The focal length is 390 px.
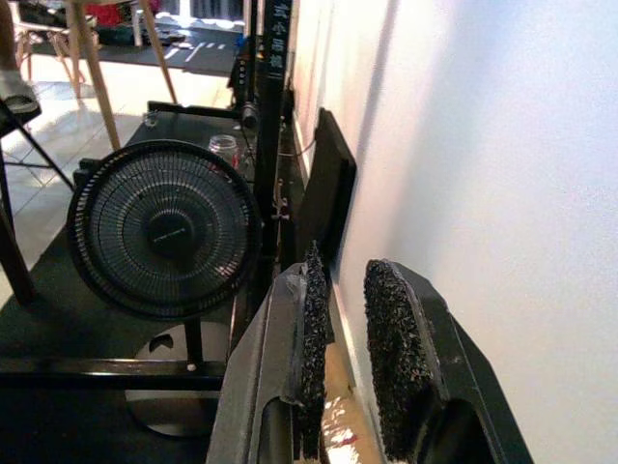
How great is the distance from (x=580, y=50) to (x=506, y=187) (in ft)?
0.476

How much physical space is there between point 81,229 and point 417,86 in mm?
636

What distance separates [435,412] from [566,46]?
0.422 meters

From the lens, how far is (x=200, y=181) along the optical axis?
71.5 centimetres

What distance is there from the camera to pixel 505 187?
0.442 meters

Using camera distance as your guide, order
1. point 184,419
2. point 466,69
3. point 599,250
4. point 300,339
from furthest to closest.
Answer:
1. point 184,419
2. point 466,69
3. point 599,250
4. point 300,339

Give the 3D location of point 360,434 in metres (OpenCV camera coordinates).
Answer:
(0.090, 0.367, 0.695)

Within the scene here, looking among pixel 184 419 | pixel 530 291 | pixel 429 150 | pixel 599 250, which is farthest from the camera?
pixel 184 419

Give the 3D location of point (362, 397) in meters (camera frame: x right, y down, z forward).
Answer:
(0.115, 0.371, 0.854)

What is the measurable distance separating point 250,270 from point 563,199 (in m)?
0.529

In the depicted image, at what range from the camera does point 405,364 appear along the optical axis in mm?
75

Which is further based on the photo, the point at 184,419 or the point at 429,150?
the point at 184,419

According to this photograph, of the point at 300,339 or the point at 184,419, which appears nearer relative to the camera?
the point at 300,339

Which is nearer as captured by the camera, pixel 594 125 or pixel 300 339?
pixel 300 339

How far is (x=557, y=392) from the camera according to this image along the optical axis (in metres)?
0.355

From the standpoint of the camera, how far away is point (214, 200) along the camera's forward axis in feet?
2.377

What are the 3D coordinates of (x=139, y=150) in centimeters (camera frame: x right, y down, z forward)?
(-29.4, -13.4, 67.6)

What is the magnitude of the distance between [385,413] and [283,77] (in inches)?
35.94

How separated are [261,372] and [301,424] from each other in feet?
0.037

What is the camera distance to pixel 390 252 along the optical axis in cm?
77.3

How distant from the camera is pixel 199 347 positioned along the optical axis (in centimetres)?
91.6

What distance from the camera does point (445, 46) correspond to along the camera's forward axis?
0.598m

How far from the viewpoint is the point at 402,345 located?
0.078 m
